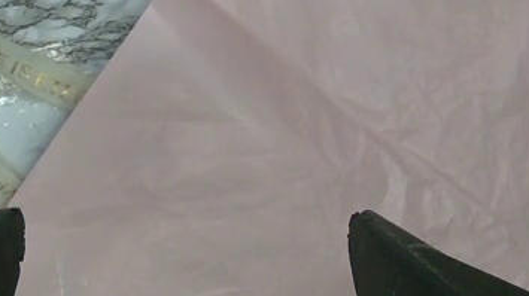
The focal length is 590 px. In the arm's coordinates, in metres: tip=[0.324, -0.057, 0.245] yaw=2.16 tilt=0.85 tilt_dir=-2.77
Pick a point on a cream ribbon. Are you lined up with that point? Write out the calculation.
Cream ribbon: at (52, 82)
Where the gripper would land if lowered straight down: (117, 165)
Offset right in the picture ~ -0.038 m
Offset up in the picture ~ 0.051 m
Picture right, in the arm's axes = (cos(yaw), sin(yaw)) = (cos(2.16), sin(2.16)) = (-0.556, 0.831)
Picture up, in the arm's axes = (-sin(yaw), cos(yaw)) = (-0.831, -0.556)
Move = offset right * picture right + offset up * picture up = -0.038 * (-0.556, 0.831) + 0.051 * (-0.831, -0.556) = (-0.021, -0.060) m
New position = tip + move = (0.324, -0.057) + (-0.021, -0.060) = (0.303, -0.117) m
Distance to move = sqrt((-0.021)**2 + (-0.060)**2) = 0.064 m
Lined up (within 0.02 m)? 0.064 >= 0.02, so no
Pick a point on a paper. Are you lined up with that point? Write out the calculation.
Paper: at (415, 23)
Where the gripper would land if lowered straight down: (117, 165)
Offset right in the picture ~ 0.209 m
Offset up in the picture ~ 0.095 m
Picture right, in the arm's axes = (cos(yaw), sin(yaw)) = (cos(2.16), sin(2.16)) = (-0.556, 0.831)
Picture up, in the arm's axes = (-sin(yaw), cos(yaw)) = (-0.831, -0.556)
Move = offset right * picture right + offset up * picture up = 0.209 * (-0.556, 0.831) + 0.095 * (-0.831, -0.556) = (-0.195, 0.121) m
New position = tip + move = (0.324, -0.057) + (-0.195, 0.121) = (0.129, 0.064) m
Distance to move = sqrt((-0.195)**2 + 0.121**2) = 0.229 m
Lined up (within 0.02 m)? 0.229 >= 0.02, so no
